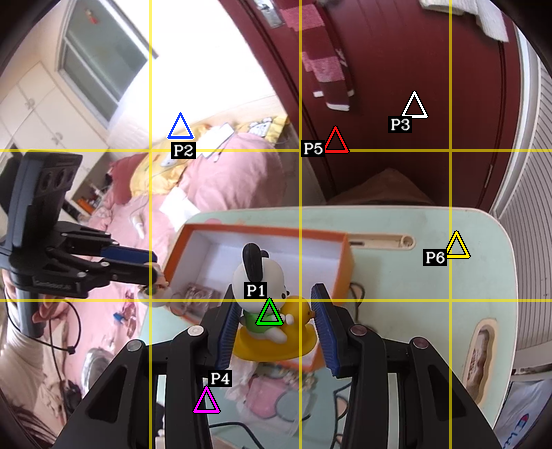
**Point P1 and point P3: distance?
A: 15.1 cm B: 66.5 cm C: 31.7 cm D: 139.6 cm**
B

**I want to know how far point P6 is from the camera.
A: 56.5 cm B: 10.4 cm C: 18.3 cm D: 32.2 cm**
C

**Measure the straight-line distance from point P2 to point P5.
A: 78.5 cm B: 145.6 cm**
A

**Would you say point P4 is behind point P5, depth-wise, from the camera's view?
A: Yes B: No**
B

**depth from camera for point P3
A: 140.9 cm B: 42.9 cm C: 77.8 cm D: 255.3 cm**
B

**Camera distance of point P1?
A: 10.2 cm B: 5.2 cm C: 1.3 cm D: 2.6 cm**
A

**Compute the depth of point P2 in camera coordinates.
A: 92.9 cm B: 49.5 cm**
A

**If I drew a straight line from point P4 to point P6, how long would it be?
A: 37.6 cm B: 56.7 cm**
A

